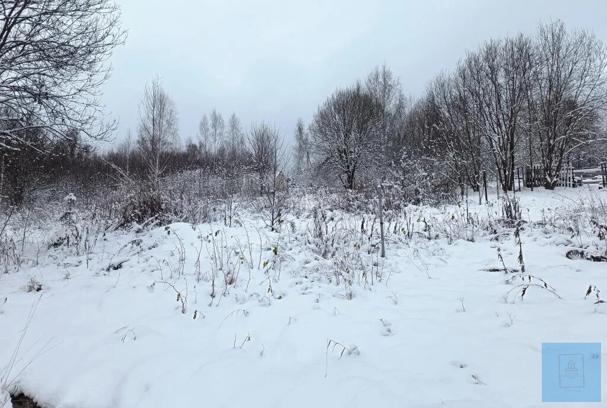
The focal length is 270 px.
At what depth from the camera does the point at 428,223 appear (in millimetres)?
6656

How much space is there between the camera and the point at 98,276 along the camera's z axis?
4.14m

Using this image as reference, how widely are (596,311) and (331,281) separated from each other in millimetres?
2689

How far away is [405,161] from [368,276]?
13.0m

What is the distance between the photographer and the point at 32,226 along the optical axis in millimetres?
9547

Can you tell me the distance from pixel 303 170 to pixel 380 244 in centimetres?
1818

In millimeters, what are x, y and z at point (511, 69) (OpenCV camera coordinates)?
(11340, -7308, 14773)

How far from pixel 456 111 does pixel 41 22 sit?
18.2 meters

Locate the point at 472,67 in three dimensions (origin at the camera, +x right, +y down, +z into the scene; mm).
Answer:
(9737, -7861, 15617)

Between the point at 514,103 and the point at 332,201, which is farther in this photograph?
the point at 514,103

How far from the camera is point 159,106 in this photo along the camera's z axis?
18.4 m

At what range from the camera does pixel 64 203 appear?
11367 millimetres

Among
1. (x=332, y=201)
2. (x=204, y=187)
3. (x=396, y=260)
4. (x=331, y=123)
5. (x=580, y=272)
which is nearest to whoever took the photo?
(x=580, y=272)

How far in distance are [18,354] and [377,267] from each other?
3.95m

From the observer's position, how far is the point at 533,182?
16109mm

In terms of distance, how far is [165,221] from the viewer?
7246 mm

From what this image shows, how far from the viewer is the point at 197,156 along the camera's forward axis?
106 feet

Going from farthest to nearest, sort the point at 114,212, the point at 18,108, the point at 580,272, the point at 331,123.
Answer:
the point at 331,123 > the point at 114,212 > the point at 18,108 > the point at 580,272

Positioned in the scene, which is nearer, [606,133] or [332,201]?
[332,201]

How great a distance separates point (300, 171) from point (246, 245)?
57.3 ft

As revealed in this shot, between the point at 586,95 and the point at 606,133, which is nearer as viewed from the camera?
the point at 586,95

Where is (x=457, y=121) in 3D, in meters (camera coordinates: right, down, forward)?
(9.19, -4.91, 16.22)

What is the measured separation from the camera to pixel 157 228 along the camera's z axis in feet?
19.6
